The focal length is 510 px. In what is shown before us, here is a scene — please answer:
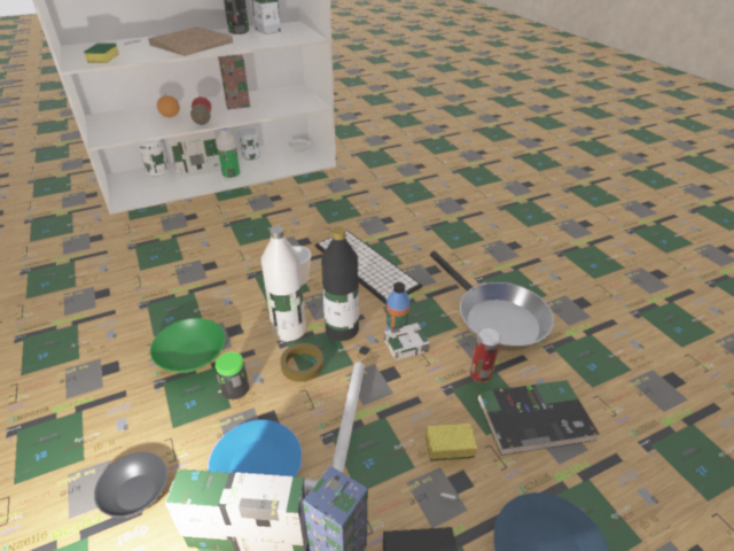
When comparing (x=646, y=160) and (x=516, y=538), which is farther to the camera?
(x=646, y=160)

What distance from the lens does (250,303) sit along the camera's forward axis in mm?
1414

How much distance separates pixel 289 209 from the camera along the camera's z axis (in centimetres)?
179.8

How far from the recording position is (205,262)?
1.56m

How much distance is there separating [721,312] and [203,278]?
146.0 cm

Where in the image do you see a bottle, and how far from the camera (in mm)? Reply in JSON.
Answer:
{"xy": [397, 307], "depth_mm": 1267}

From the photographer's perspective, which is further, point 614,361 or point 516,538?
point 614,361

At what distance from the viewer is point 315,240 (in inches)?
65.06

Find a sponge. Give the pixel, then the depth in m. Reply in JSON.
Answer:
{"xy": [451, 442], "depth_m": 1.039}

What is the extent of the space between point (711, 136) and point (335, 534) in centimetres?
245.0

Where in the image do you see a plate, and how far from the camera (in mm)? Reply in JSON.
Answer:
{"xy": [257, 450], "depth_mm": 1058}

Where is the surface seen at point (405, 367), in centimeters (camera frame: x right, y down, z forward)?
(9.3, 22.4, 123.8)

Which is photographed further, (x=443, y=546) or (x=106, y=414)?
(x=106, y=414)

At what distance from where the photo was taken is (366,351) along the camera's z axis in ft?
4.18

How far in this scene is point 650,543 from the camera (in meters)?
0.92

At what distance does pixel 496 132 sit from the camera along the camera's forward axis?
7.626ft

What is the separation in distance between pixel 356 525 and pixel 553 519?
395 mm

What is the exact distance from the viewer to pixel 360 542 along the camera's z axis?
87.0 centimetres

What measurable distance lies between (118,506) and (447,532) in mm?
613

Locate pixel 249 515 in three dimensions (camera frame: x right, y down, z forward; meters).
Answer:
(-0.188, 0.384, 0.816)

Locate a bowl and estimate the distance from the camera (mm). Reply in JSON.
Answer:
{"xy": [131, 484], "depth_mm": 997}
